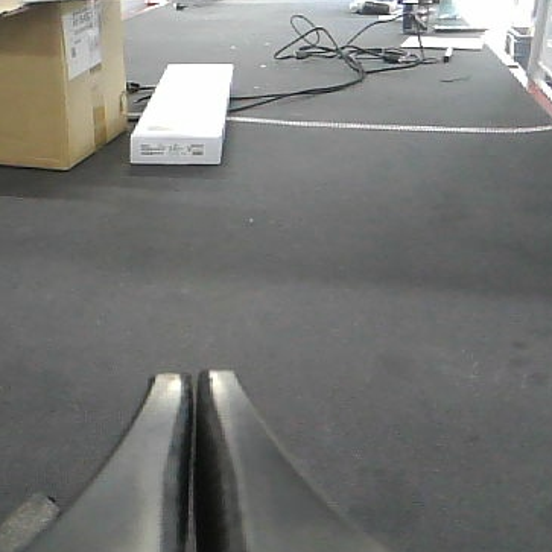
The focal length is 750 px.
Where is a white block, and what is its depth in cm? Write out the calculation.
Pixel: (181, 126)
Edge pixels: (143, 114), (225, 114)
Size in the image = 225 - 143 = 82 px
Actual size ≈ 13.5 cm
Distance from the camera = focal length · actual size / size in the image = 750 · 13.5 / 82 = 123.5 cm
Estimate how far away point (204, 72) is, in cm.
153.2
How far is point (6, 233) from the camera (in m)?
0.912
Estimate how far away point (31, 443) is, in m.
0.550
